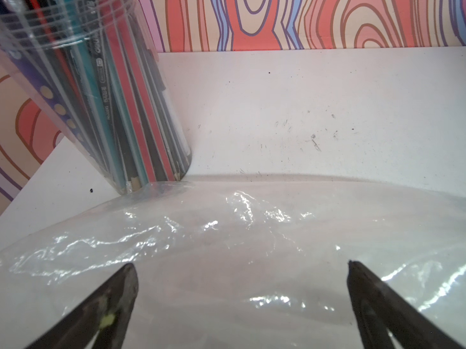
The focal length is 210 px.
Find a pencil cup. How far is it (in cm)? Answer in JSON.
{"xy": [77, 51], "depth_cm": 11.0}
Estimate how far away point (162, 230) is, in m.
0.184
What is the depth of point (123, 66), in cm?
13.0
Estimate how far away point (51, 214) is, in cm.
20.1
